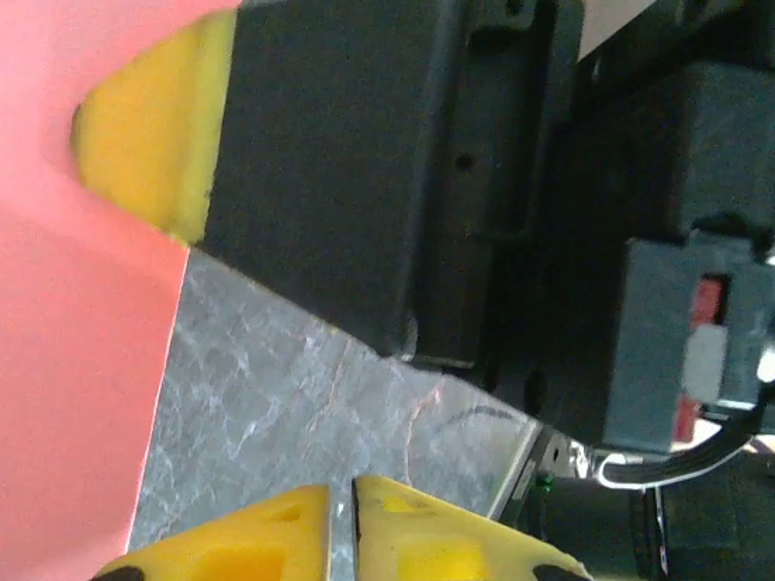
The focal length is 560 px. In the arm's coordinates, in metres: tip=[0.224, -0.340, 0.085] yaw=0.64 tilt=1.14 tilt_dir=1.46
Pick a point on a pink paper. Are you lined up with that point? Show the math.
Pink paper: pixel (37, 294)
Where the gripper would land if it went straight down: (120, 495)
Gap right in the picture ≈ -0.032 m
Gap up in the picture ≈ 0.040 m
Picture right, in the arm's axes = (cos(yaw), sin(yaw)) = (cos(0.64), sin(0.64)) = (0.802, 0.597)
Picture up, in the arm's axes = (-sin(yaw), cos(yaw)) = (-0.597, 0.802)
Move = gap right × picture right + gap up × picture up = -0.032 × (0.802, 0.597) + 0.040 × (-0.597, 0.802) = (-0.050, 0.013) m
Target = tip + move = (0.224, -0.340) + (-0.050, 0.013) = (0.174, -0.327) m
Distance to move = √((-0.050)² + 0.013²) = 0.052 m
Lined up (within 0.02 m)? 0.052 ≥ 0.02, so no
